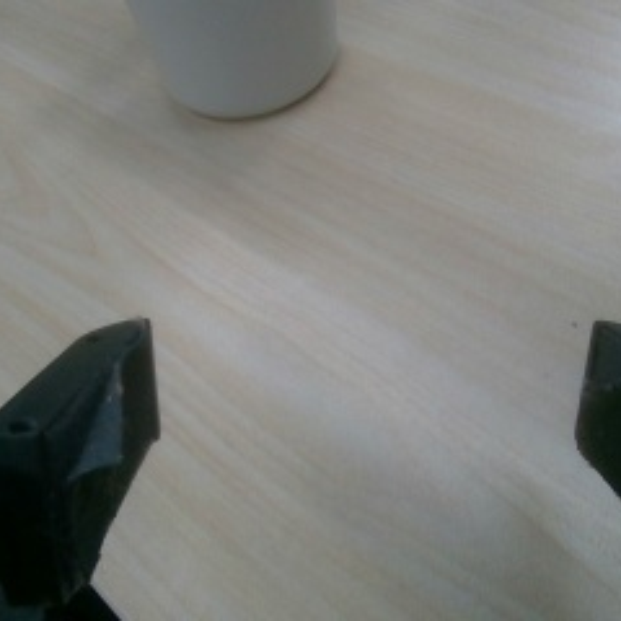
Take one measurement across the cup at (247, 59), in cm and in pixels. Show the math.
Physical size: about 6.6 cm
Edges: (156, 59), (337, 59)
Size in the image = 337 - 156 = 181 px
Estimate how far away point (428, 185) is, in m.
0.18
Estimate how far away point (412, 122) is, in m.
0.19
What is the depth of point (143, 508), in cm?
13.8
